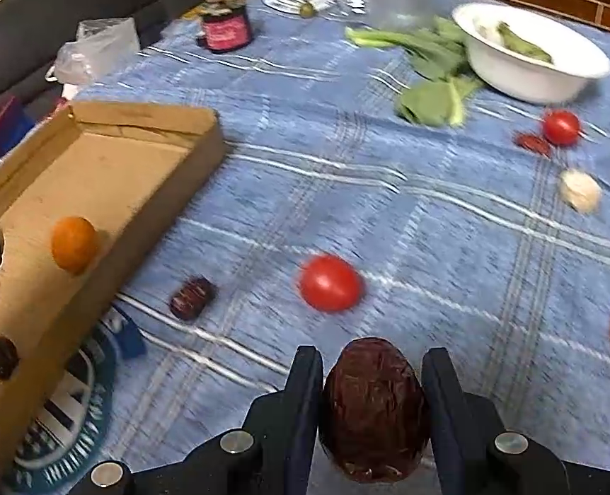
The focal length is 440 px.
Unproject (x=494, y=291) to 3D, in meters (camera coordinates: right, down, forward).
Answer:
(0.103, 0.025, 0.221)

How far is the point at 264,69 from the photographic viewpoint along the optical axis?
42.7 cm

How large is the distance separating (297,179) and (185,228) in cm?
8.5

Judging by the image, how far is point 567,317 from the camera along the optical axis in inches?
7.97

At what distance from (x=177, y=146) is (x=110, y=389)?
0.694ft

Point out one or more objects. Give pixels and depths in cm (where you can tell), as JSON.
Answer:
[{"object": "small jar", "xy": [227, 27], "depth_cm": 45.6}, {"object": "tomato", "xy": [330, 283], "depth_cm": 21.7}, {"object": "white bowl", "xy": [534, 51]}, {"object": "tray", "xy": [141, 126], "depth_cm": 35.9}, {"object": "dark red date", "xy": [375, 409], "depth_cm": 9.2}]

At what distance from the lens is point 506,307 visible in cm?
21.4

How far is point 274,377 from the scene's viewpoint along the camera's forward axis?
0.681 ft

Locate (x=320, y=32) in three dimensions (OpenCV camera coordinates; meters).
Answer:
(0.013, -0.260, 0.480)

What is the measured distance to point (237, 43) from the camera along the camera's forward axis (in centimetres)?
47.4

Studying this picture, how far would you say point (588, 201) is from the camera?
0.24m

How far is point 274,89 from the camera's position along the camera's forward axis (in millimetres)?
397

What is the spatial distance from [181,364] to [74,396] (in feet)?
0.23

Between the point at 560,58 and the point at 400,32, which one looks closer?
the point at 560,58

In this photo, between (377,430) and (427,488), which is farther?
(427,488)

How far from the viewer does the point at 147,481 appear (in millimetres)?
70

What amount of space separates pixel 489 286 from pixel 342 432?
0.16m

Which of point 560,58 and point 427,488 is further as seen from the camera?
point 560,58
